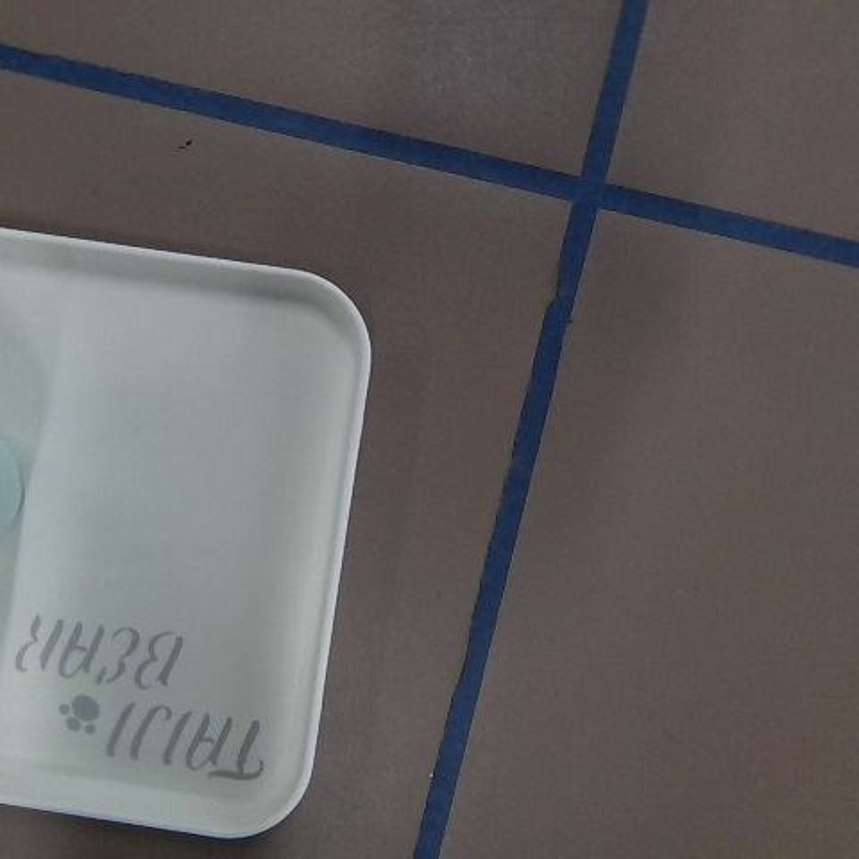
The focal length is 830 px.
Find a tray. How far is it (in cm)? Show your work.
Position in the image: (120, 666)
Opposite edges: (3, 801), (83, 242)
Apparent size = √((83 − 3)² + (801 − 242)²) = 565 px
Actual size ≈ 22.3 cm
Depth = focal length × actual size / apparent size = 830 × 22.3 / 565 = 32.8 cm
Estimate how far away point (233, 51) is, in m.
0.326
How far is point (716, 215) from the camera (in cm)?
32.5
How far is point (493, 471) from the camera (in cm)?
32.8
